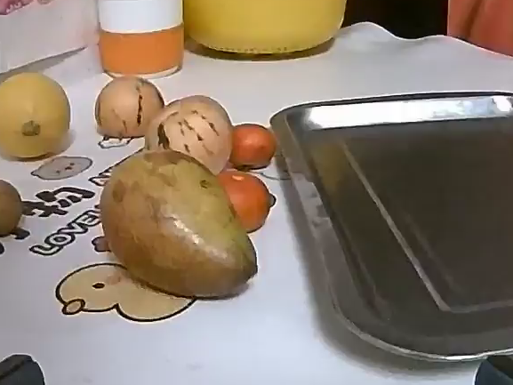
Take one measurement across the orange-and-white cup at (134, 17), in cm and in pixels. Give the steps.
Real size ~ 7.8 cm
Endpoints: (97, 17), (183, 18)
Apparent size = sqrt((183 - 97)**2 + (18 - 17)**2) = 86 px
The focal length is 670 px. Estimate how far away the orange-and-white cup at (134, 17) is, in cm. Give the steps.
Distance from the camera = focal length * real size / apparent size = 670 * 7.8 / 86 = 60.8 cm
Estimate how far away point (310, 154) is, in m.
0.413
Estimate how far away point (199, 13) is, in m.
0.632
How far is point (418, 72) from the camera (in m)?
0.605
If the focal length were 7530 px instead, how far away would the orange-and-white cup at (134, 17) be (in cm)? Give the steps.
Distance from the camera = focal length * real size / apparent size = 7530 * 7.8 / 86 = 683.0 cm
